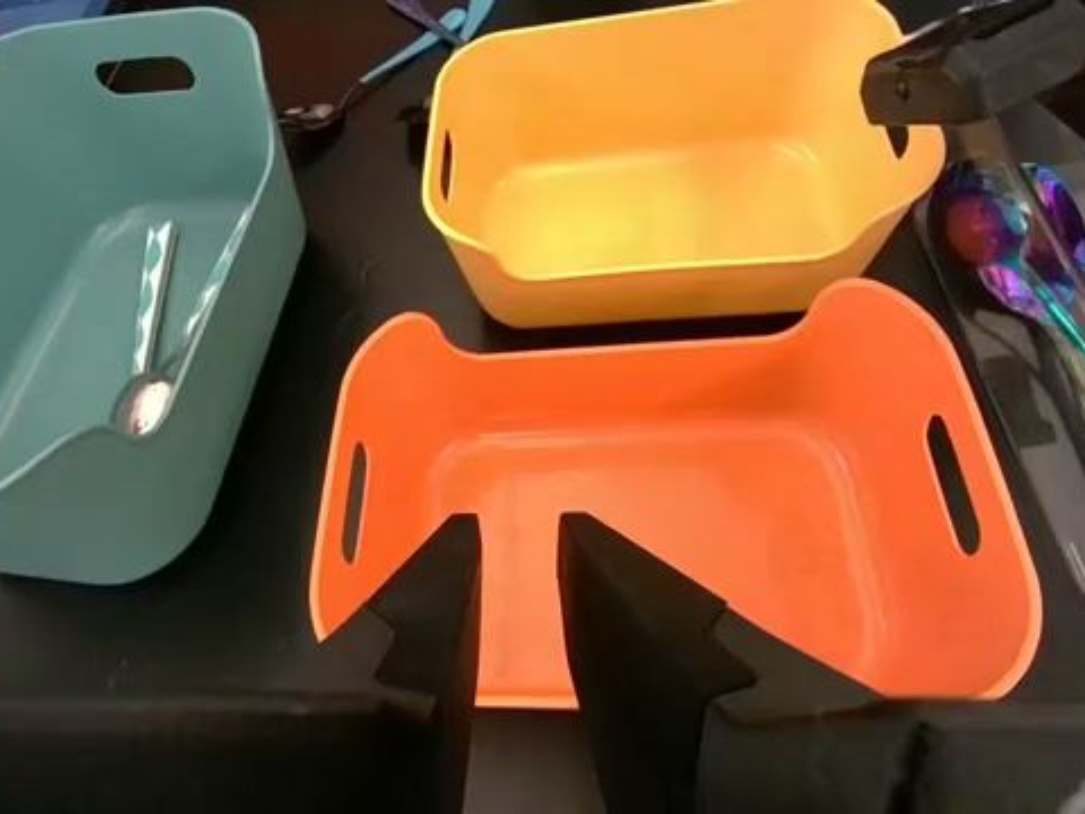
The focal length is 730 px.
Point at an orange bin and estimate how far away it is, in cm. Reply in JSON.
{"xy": [740, 448], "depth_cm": 30.5}
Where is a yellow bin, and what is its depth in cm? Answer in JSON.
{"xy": [670, 179], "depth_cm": 39.1}
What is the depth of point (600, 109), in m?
0.38
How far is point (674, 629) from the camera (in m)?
0.07
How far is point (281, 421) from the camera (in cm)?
36.8
